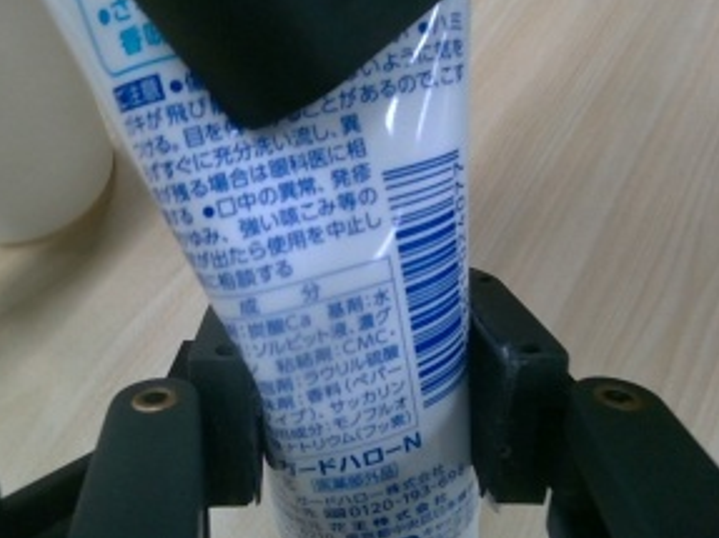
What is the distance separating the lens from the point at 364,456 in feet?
0.247

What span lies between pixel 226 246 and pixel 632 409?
0.170ft

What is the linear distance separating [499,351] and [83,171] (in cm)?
16.7

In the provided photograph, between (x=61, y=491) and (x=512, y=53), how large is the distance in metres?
0.271

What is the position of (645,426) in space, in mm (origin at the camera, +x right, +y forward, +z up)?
(32, 65, -18)

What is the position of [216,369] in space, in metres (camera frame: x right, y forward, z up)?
(-0.019, 0.069, -0.013)

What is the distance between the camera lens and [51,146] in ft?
0.538

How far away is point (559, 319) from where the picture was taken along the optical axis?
0.668 ft

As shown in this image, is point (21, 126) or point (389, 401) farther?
point (21, 126)

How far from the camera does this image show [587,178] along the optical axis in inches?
9.38

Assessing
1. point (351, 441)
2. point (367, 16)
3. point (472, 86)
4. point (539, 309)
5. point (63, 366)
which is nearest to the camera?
point (367, 16)

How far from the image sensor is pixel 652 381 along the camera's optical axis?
195 mm

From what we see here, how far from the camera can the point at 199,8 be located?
50mm

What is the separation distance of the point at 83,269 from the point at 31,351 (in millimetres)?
35

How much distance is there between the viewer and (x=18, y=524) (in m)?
0.054

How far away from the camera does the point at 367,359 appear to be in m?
0.069

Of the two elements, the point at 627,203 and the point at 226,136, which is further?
the point at 627,203

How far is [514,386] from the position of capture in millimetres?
73

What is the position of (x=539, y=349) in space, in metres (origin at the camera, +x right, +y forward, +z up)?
(0.024, 0.075, -0.011)

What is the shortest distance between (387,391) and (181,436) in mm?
27

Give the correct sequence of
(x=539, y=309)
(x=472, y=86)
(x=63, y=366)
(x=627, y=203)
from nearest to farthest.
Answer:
(x=63, y=366)
(x=539, y=309)
(x=627, y=203)
(x=472, y=86)

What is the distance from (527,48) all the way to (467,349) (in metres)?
0.235

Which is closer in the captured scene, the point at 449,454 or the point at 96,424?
the point at 449,454
